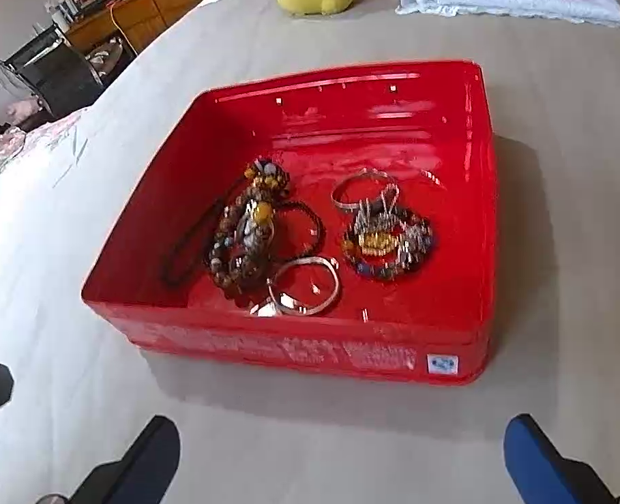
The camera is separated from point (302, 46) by 52 centimetres.
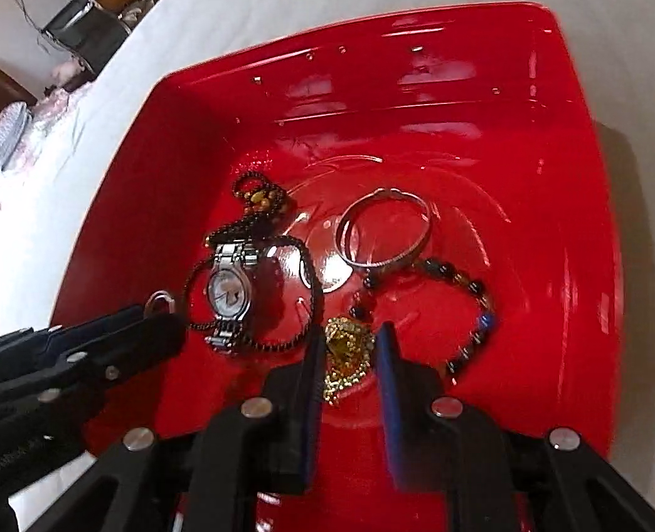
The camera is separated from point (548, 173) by 16 centimetres.
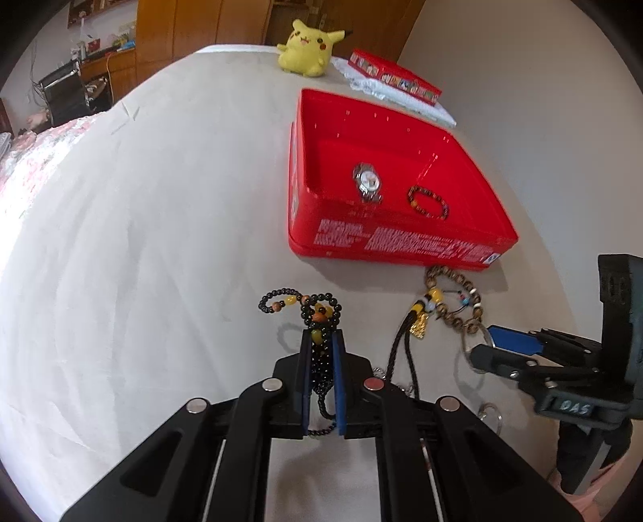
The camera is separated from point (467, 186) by 29 centimetres.
